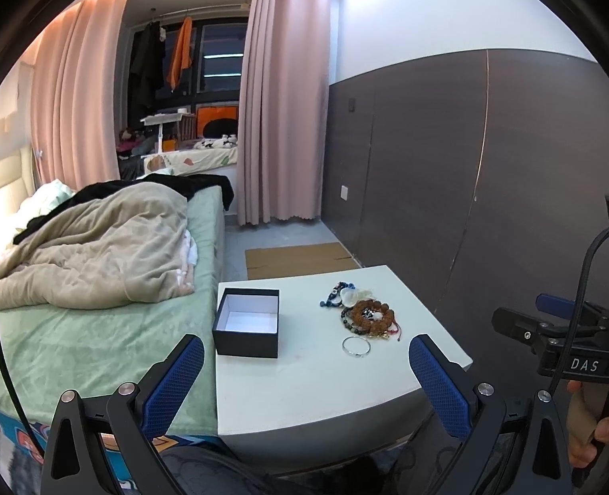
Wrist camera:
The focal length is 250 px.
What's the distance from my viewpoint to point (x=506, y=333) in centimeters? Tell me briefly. 12.2 cm, roughly.
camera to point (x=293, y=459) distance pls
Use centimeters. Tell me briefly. Close to 35.1 cm.
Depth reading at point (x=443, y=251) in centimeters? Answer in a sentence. It's roughly 84.3 cm from the lens.
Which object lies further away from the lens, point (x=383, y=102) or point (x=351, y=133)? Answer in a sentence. Point (x=351, y=133) is the farther one.
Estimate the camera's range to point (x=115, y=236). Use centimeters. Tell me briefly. Somewhere near 57.2 cm.
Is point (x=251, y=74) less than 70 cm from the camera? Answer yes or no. No
